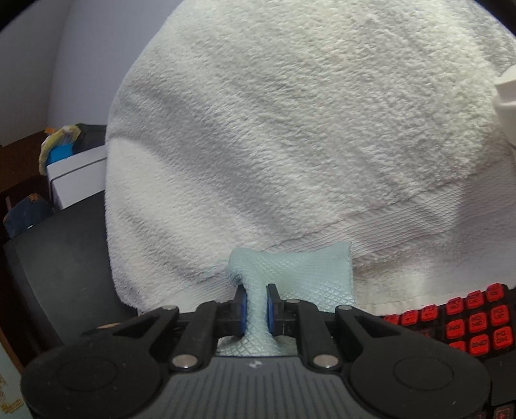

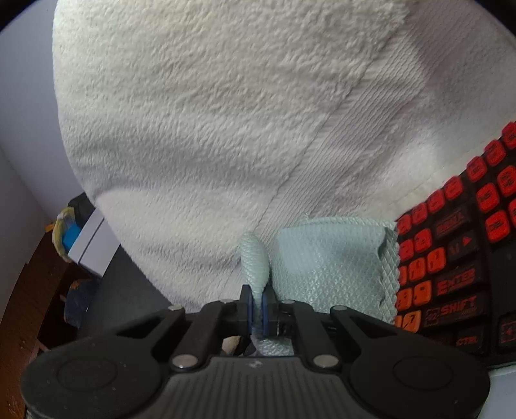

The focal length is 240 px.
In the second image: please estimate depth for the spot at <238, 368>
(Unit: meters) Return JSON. {"result_m": 0.053}
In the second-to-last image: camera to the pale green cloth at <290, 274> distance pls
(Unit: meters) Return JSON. {"result_m": 0.147}
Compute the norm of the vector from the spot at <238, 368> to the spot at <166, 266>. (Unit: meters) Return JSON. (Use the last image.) {"result_m": 0.308}
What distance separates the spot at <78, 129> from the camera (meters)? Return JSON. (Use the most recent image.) {"result_m": 0.206}
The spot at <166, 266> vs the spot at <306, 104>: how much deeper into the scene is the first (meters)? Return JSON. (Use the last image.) {"result_m": 0.170}
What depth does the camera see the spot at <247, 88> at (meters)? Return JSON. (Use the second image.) {"result_m": 0.164}
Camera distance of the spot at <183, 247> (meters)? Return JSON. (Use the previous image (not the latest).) {"result_m": 0.278}
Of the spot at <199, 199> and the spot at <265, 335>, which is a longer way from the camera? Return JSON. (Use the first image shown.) {"result": "spot at <199, 199>"}
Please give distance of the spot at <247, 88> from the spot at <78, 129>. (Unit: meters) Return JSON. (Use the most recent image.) {"result_m": 0.210}
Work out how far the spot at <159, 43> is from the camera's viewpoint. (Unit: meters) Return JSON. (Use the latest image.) {"result_m": 0.133}
